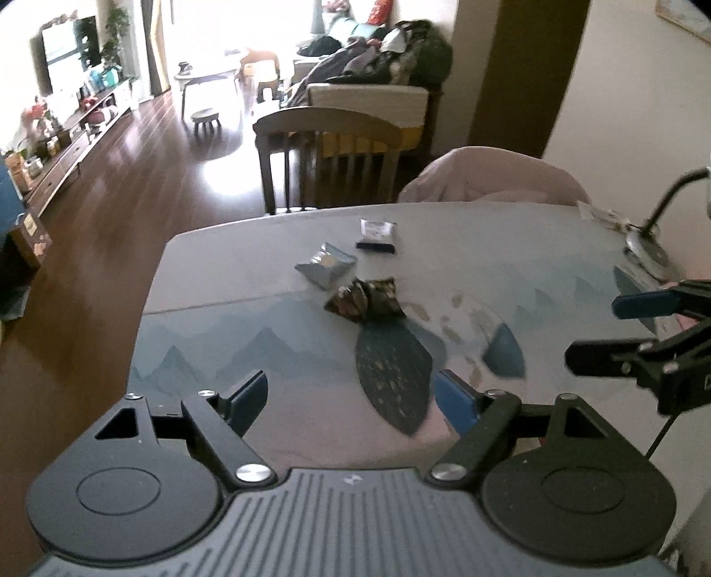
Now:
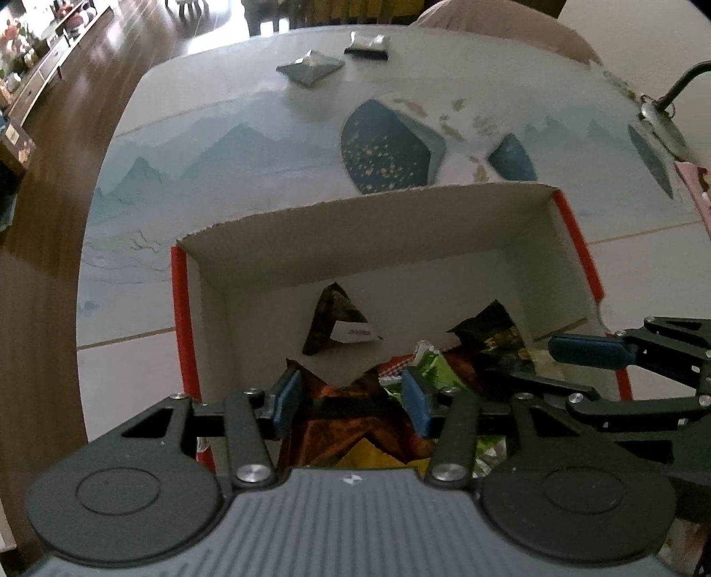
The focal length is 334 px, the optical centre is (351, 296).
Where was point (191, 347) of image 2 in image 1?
hidden
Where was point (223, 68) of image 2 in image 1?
[244, 254]
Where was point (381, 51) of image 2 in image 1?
[389, 244]
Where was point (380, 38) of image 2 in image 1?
[387, 227]
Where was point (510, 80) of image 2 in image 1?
[504, 256]
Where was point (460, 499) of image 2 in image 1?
on the gripper
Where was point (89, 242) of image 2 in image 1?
hidden
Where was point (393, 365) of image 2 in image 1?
hidden
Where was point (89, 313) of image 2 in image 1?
hidden
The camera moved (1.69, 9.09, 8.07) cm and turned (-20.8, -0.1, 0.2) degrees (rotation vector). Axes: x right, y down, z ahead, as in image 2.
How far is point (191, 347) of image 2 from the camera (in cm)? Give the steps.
Same point in image 1: hidden, so can't triangulate
Estimated depth ≈ 16.3 cm
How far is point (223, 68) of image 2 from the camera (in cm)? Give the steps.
Same point in image 1: (244, 254)
Lens distortion: too large to triangulate
Estimated depth ≈ 38.2 cm
